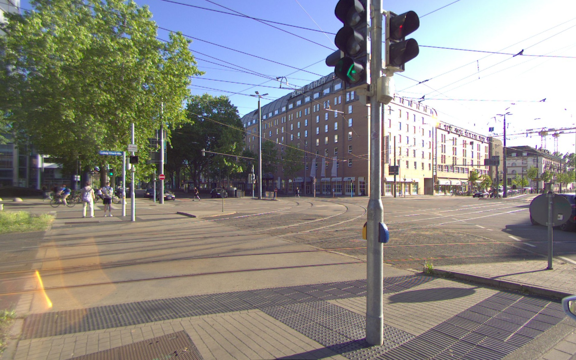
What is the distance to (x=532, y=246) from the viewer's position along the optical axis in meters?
8.19

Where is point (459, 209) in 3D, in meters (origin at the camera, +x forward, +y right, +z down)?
(20.80, 11.93, 1.83)

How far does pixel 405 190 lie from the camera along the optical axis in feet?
228

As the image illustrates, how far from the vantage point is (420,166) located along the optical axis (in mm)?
74295

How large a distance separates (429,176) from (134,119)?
237 ft

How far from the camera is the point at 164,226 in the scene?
11.7m

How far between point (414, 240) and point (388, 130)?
59907 mm

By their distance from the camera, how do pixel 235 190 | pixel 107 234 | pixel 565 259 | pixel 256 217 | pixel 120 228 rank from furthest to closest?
pixel 235 190
pixel 256 217
pixel 120 228
pixel 107 234
pixel 565 259

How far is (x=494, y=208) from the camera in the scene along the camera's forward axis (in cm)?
2144

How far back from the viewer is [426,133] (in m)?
76.4

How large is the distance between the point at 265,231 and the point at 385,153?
5645 centimetres

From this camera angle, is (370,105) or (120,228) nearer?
(370,105)

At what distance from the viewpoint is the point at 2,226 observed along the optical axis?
11.3 meters

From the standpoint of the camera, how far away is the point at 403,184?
226 ft

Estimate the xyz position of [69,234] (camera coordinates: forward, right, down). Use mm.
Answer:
(9978, -7450, 1695)

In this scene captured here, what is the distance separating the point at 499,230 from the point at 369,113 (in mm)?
10478

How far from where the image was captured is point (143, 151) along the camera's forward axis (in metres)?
28.9

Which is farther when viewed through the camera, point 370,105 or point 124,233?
point 124,233

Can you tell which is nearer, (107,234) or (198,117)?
(107,234)

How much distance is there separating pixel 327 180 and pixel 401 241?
200ft

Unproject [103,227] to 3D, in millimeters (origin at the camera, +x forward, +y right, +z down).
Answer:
(11611, -7349, 1710)

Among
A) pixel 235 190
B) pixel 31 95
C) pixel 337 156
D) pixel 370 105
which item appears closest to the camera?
pixel 370 105

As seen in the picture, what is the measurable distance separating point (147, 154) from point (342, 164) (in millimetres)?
42992
